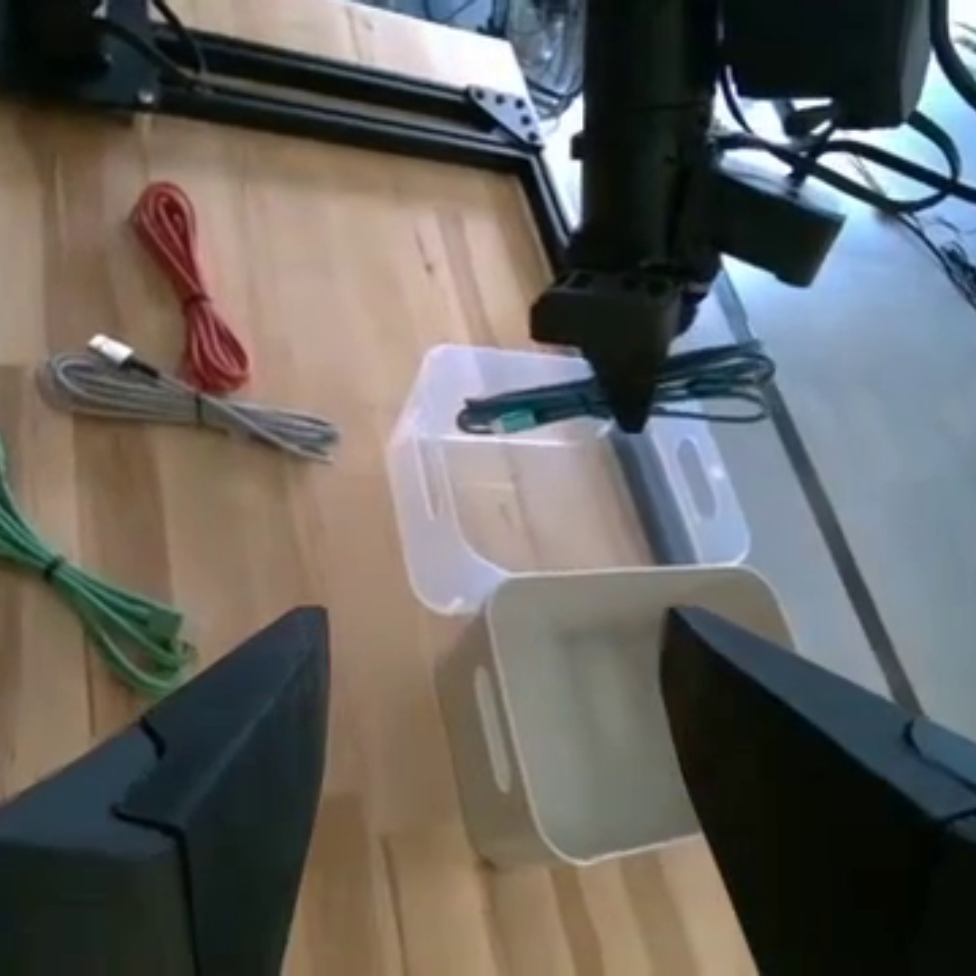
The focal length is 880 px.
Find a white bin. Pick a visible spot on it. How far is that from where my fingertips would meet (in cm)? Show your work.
Where the fingertips would meet: pixel (511, 639), depth: about 10.9 cm
White bin: pixel (551, 692), depth: about 51.2 cm
Ahead = object depth - fingertip depth = 51.2 - 10.9 = 40.3 cm
Right of the fingertips: about 6.2 cm
Down from the fingertips: about 10.0 cm
Straight-line distance = sqrt(ahead^2 + right^2 + down^2) = sqrt(40.3^2 + 6.2^2 + 10.0^2) = 42.0 cm
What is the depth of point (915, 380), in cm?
246.3
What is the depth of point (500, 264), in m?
0.68
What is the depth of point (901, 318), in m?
2.60
